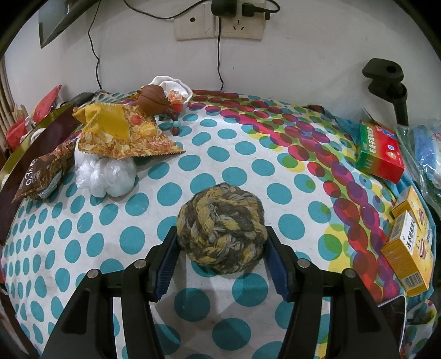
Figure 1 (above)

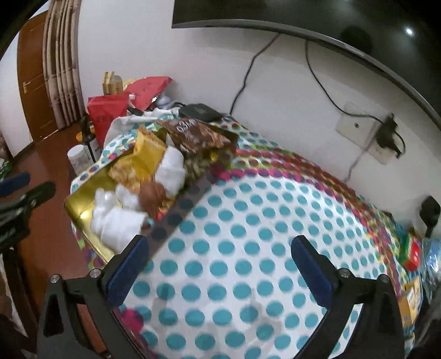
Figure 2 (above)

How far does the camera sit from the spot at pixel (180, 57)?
18.3 in
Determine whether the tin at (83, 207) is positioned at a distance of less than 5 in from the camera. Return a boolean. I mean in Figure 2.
False
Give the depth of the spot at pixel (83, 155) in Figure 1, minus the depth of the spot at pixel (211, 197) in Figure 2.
-5.8 in
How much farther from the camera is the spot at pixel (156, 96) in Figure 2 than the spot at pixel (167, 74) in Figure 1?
8.4 in
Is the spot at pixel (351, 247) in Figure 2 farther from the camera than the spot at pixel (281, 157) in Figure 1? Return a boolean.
True
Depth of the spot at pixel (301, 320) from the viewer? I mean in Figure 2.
6.2 in
